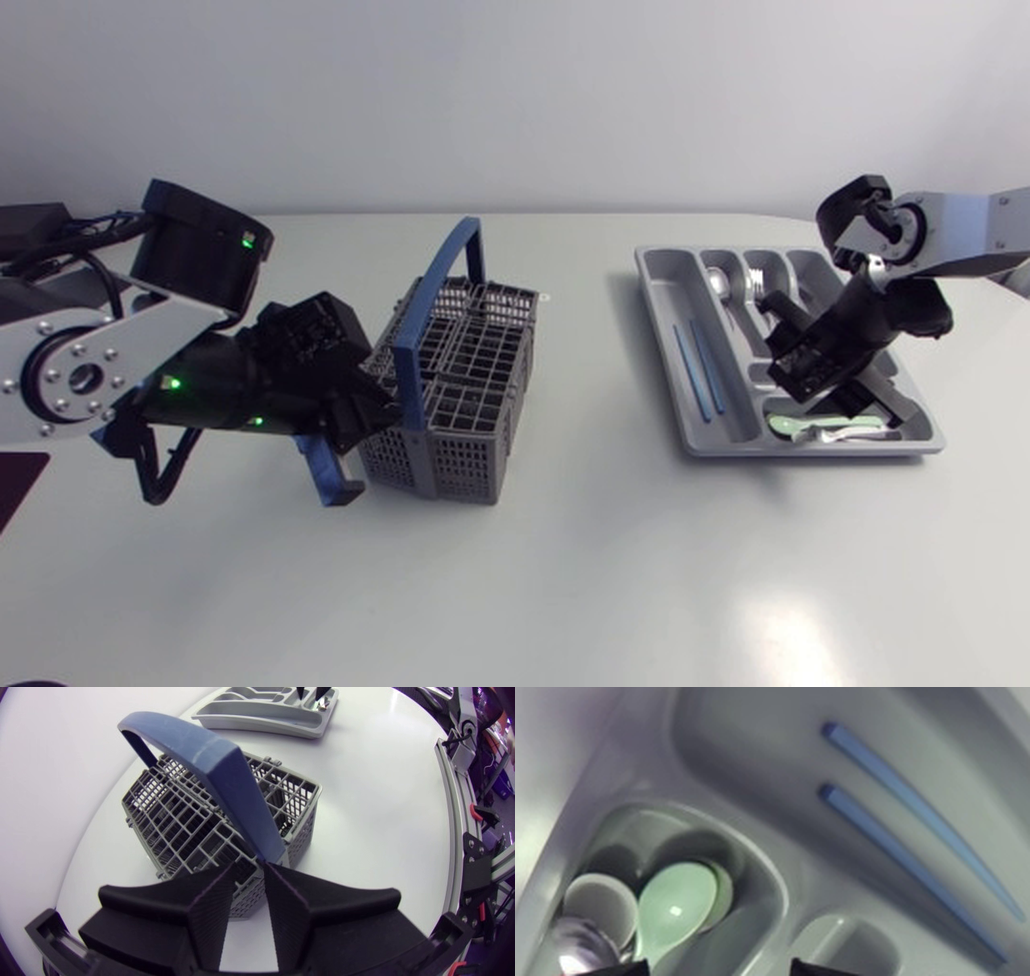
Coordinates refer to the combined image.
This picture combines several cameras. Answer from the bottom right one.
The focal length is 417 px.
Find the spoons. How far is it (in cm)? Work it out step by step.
Location: (651, 911)
Endpoints: (646, 884), (695, 933)
Apparent size = sqrt((695 - 646)^2 + (933 - 884)^2) = 69 px
Physical size: about 2.4 cm
Depth = focal length * physical size / apparent size = 417 * 2.4 / 69 = 14.5 cm
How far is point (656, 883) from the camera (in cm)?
13.9
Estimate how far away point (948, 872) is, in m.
0.176
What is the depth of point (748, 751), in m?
0.138
